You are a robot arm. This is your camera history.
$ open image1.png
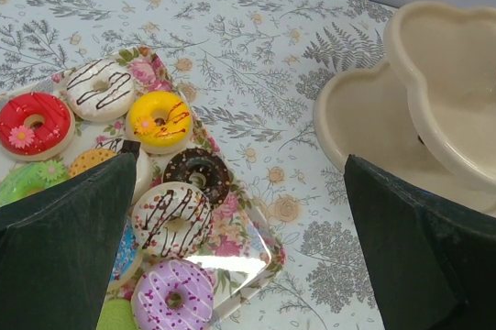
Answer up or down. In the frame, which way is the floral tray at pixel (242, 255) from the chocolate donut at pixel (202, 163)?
Down
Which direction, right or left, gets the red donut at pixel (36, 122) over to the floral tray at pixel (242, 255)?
Right
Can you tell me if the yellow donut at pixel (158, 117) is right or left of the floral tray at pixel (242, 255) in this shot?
Left
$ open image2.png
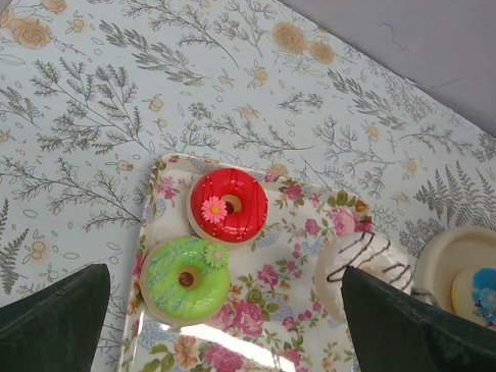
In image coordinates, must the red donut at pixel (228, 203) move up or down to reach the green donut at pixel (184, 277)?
Down
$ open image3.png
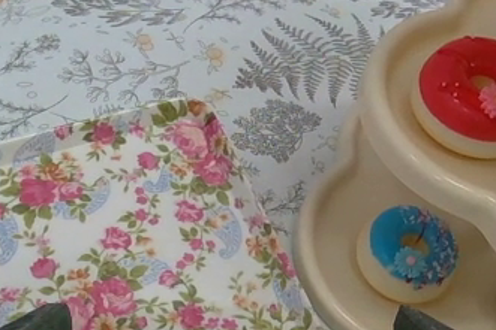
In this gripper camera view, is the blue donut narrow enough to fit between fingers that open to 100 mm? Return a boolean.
True
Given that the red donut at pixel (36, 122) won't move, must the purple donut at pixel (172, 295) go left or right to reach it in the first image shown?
Left
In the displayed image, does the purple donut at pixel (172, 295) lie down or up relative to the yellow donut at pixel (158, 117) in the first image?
Down
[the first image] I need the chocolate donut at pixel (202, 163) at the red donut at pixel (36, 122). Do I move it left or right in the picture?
Left
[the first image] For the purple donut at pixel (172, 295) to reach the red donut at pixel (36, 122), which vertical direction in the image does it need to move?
Up
